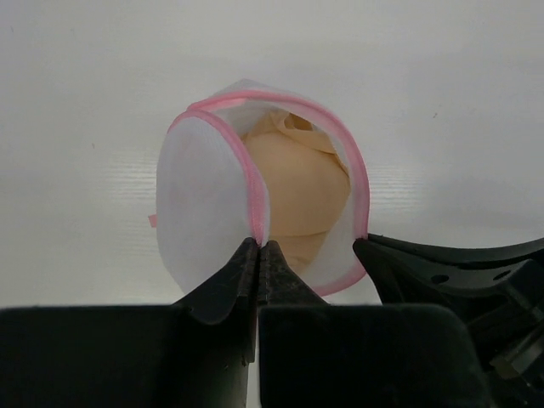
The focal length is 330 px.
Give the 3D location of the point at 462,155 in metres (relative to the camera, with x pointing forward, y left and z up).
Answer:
(0.368, -0.210, 0.059)

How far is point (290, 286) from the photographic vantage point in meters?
0.09

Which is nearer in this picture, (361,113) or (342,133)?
(342,133)

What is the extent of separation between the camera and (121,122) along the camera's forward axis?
33.6 centimetres

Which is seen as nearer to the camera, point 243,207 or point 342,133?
point 243,207

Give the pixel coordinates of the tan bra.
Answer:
(299, 182)

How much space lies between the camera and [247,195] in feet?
0.52

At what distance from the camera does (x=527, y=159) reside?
1.229 ft

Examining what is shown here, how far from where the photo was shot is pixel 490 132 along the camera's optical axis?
1.209ft

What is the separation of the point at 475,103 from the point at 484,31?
0.257ft

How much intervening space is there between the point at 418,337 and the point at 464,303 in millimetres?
136

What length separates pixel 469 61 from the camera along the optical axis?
14.22 inches

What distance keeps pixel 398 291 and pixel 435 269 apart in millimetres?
34

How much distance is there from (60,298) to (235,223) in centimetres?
28.2

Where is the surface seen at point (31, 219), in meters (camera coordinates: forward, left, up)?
(0.335, 0.248, -0.011)

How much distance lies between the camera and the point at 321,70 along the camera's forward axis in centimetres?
34.9

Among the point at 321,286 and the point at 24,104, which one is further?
the point at 24,104

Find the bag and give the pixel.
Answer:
[208, 205]

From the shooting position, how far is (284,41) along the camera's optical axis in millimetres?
344
